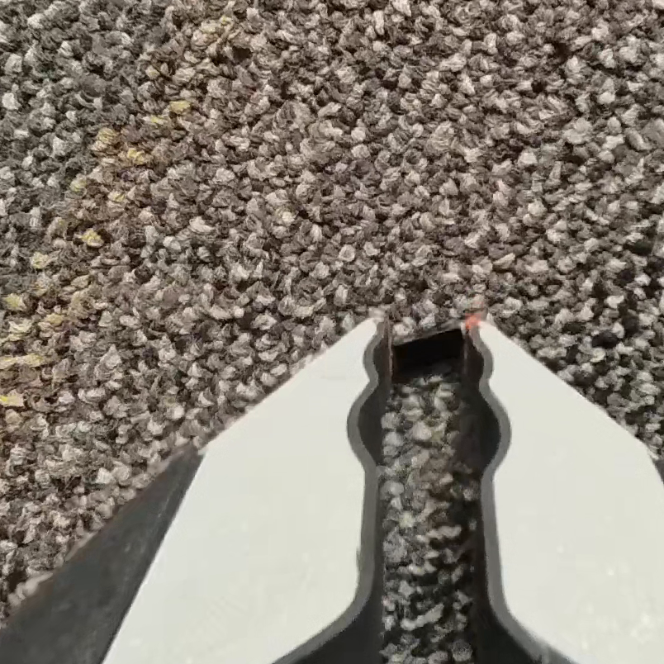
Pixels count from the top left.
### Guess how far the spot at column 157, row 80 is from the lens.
~155 mm

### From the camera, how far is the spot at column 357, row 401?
~106 mm

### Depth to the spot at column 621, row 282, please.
~145 mm

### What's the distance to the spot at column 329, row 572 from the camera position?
~76 mm

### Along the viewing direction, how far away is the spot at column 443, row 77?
~148 mm

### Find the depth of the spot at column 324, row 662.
~66 mm

